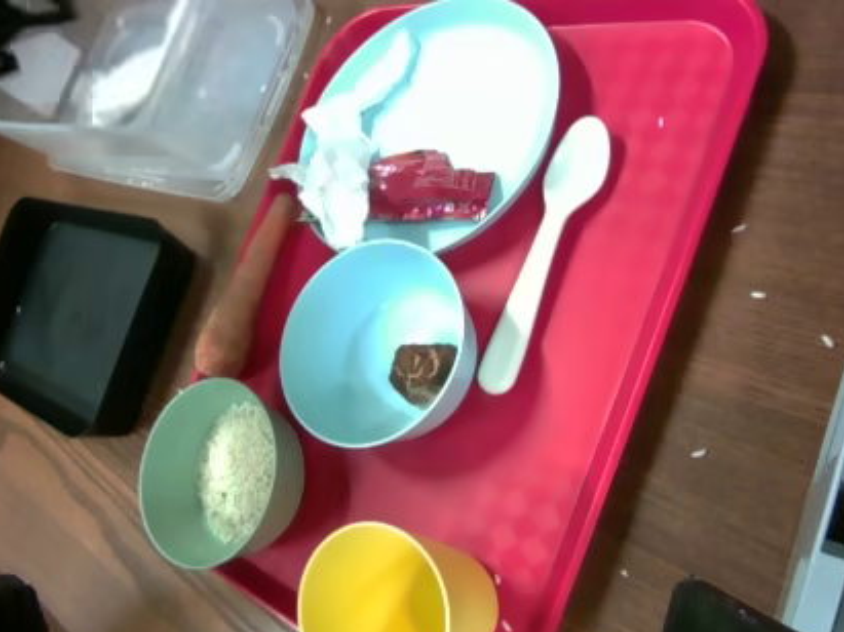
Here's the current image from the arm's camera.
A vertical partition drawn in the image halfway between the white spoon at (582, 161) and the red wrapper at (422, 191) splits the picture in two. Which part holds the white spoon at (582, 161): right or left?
right
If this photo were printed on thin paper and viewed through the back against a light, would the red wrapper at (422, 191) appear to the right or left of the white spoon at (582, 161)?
right
